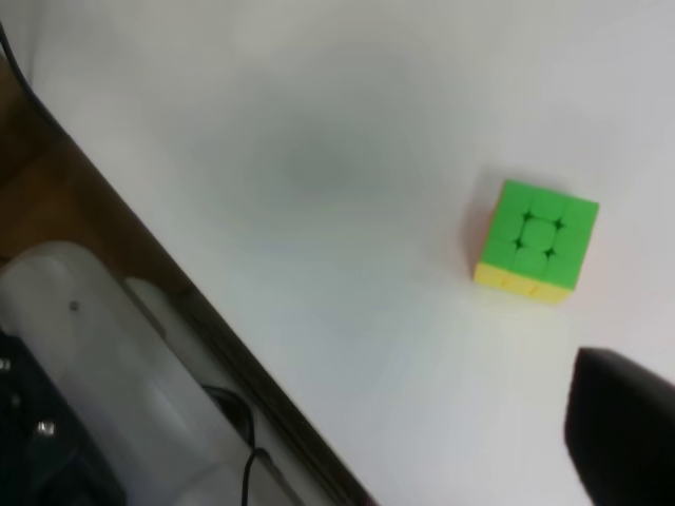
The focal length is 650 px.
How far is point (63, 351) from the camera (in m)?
0.593
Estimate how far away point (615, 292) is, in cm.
40.4
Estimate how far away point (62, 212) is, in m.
1.240
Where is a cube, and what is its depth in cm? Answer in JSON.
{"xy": [538, 239], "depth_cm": 35.9}
